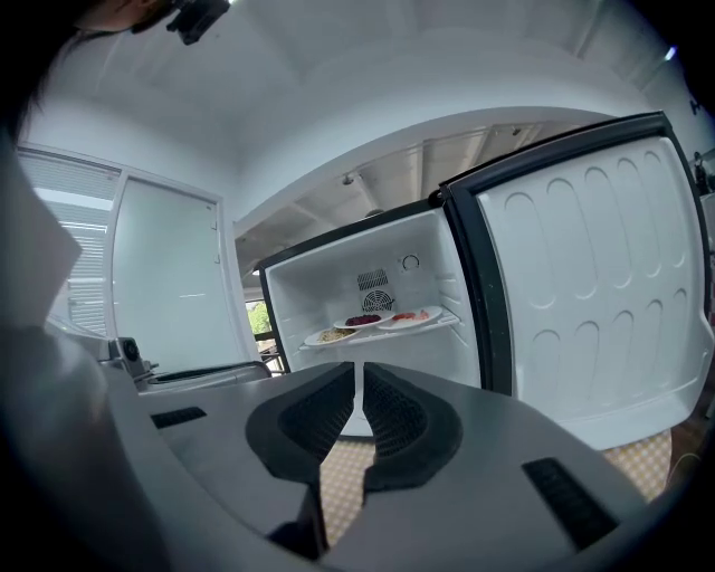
### Check which of the surface at (390, 324) and the surface at (420, 170) is farther from the camera.
A. the surface at (390, 324)
B. the surface at (420, 170)
B

### Tell me the distance from the viewpoint to the surface at (464, 332).
A. 16.0 in
B. 10.7 in
B

### Give me the depth of the surface at (408, 139).
A. 65.7 in
B. 28.0 in
C. 42.9 in
C

### If I drew a straight line from the surface at (408, 139) to the surface at (390, 324), how long would it be?
A. 58.1 in
B. 98.9 in
A

### which one closer to camera, the surface at (410, 206) or the surface at (436, 343)?
A. the surface at (436, 343)
B. the surface at (410, 206)
B

### The surface at (420, 170) to the surface at (410, 206), how far?
A. 267.9 in
B. 161.5 in
B

### The surface at (497, 251) is how far from the camera?
A. 12.2 in
B. 6.8 in
C. 3.8 in
D. 21.8 in
B

### What is the Euclidean distance between the surface at (436, 343) and the surface at (464, 332)?
A. 7.8 in
B. 4.1 in
C. 1.1 in
D. 2.2 in
A

